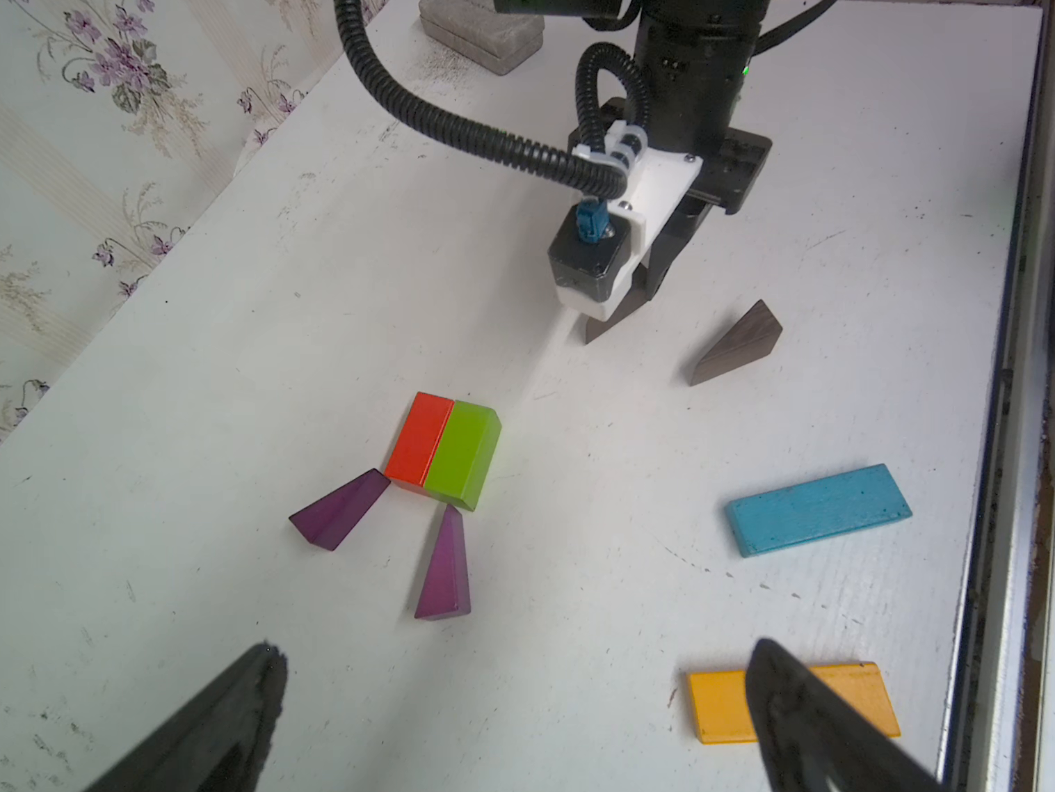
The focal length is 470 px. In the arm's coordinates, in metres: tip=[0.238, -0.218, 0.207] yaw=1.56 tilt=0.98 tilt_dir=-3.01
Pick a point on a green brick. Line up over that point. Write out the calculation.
Green brick: pixel (464, 454)
Spot straight below the gripper: (587, 667)
Gap right in the image: about -0.068 m
Gap up in the image: about 0.113 m
Image right, in the arm's axes = (cos(yaw), sin(yaw)) = (cos(1.56), sin(1.56)) = (0.011, 1.000)
Image up, in the arm's axes = (-sin(yaw), cos(yaw)) = (-1.000, 0.011)
Move = gap right * image right + gap up * image up = -0.068 * (0.011, 1.000) + 0.113 * (-1.000, 0.011) = (-0.114, -0.067) m
Target = tip + move = (0.238, -0.218) + (-0.114, -0.067) = (0.124, -0.285) m
Length of the move = sqrt((-0.114)^2 + (-0.067)^2) = 0.132 m
Lined up already (within 0.02 m)? 0.132 >= 0.02, so no
